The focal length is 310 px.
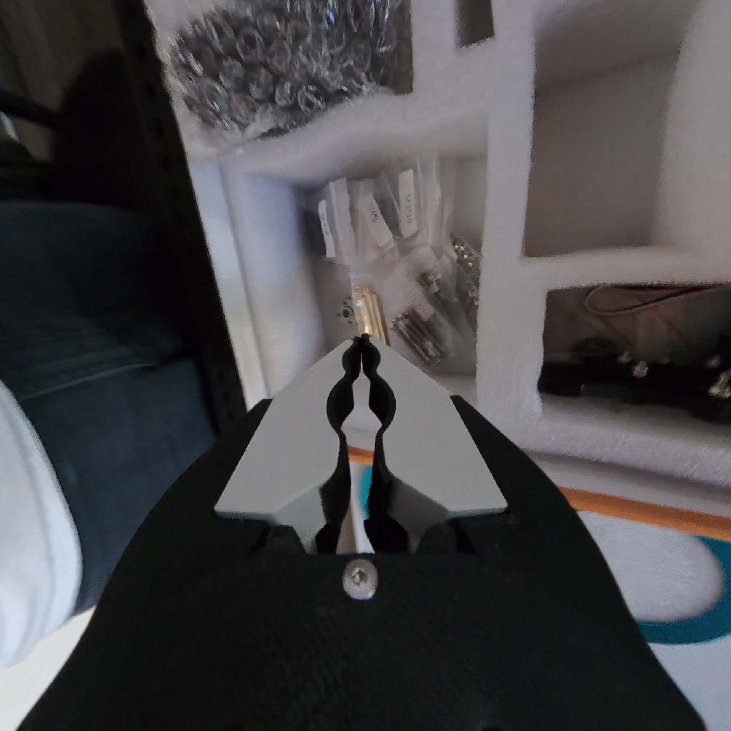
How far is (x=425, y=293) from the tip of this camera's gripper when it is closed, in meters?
0.047

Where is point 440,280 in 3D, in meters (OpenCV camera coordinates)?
(0.041, -0.047, 0.169)

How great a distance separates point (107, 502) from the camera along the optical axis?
24.8 cm

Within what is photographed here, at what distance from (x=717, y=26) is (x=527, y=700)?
15.9 centimetres

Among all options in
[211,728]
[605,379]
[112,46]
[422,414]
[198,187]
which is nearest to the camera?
[211,728]

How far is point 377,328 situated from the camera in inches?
7.43

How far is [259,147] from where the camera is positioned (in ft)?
0.460

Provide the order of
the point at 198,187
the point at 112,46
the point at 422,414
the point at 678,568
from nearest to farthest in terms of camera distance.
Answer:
1. the point at 422,414
2. the point at 198,187
3. the point at 678,568
4. the point at 112,46

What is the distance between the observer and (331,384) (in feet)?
0.331

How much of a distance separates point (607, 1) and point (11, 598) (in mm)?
425

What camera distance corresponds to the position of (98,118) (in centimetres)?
60.5

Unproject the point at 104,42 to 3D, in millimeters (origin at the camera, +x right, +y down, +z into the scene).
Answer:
(-962, -1190, 1128)

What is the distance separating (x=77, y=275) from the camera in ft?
0.809

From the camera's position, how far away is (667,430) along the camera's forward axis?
0.372 ft

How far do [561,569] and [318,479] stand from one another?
0.050 m

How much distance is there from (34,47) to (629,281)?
2322 mm

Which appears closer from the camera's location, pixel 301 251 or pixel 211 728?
pixel 211 728

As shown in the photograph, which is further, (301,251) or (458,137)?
(301,251)

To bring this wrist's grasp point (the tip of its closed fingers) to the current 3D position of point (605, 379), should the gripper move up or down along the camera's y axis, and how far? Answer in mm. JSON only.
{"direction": "down", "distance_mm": 19}

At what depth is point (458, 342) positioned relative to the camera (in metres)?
0.179

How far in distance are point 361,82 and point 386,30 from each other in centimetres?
1.7

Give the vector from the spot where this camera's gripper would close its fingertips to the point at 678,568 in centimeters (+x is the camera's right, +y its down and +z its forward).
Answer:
(18.4, 13.2, 2.6)

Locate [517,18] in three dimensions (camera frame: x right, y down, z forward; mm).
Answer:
(47, -106, 94)

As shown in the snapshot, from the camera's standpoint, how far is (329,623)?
0.149 ft

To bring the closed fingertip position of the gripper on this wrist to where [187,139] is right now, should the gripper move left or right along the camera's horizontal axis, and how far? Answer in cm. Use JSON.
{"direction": "left", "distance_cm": 7.4}

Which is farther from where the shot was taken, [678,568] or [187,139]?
[678,568]

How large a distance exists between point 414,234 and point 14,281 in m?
0.280
